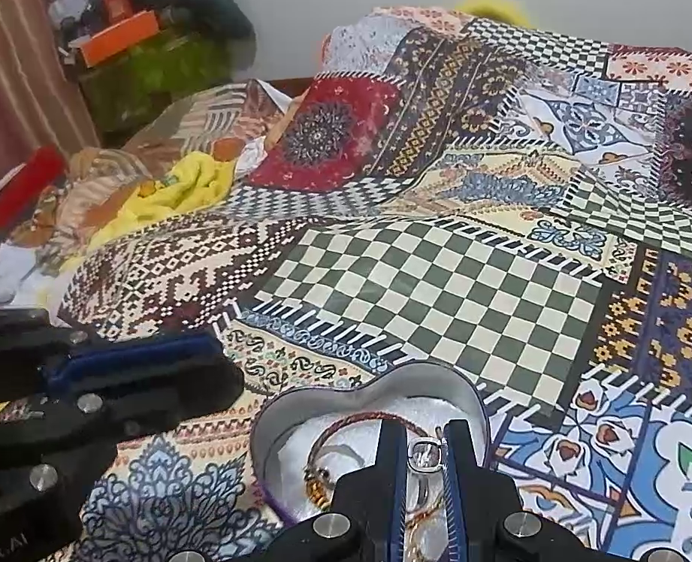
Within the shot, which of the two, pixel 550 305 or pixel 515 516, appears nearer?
pixel 515 516

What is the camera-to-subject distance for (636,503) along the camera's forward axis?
0.526ft

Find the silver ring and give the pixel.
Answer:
(426, 454)

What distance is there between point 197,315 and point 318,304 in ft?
0.297

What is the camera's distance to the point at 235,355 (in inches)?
10.90

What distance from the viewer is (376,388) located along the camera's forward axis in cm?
20.2

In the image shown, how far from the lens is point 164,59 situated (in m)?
1.424

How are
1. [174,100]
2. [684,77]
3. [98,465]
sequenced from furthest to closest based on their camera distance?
[174,100]
[684,77]
[98,465]

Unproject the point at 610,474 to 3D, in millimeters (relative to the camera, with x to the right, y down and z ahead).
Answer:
(120, 88, 174)

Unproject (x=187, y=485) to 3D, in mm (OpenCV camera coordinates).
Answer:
(-86, 103, 216)

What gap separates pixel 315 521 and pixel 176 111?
1280 mm

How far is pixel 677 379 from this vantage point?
20.0 cm

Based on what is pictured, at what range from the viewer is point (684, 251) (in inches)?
10.47

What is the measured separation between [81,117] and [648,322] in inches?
79.17

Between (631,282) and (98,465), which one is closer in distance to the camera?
(98,465)

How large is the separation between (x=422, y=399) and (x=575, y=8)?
1.367 meters

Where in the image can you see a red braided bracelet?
[349,423]

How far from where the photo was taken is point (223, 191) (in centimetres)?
66.6

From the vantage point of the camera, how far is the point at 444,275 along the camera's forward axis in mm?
280
